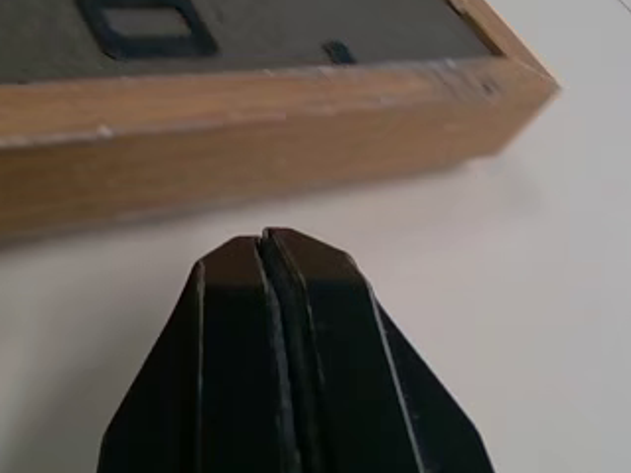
pixel (346, 180) / pixel (322, 66) distance (cm) ... 2.9
estimated depth of pixel (217, 292) (cm) ... 7.6
farther of pixel (127, 103) and pixel (346, 180) ... pixel (346, 180)
pixel (322, 66)/pixel (0, 233) farther from lens ... pixel (322, 66)
distance from pixel (460, 14) to pixel (0, 233) (cm) ... 11.6
pixel (127, 103) ↔ pixel (342, 280) distance (cm) ... 4.5
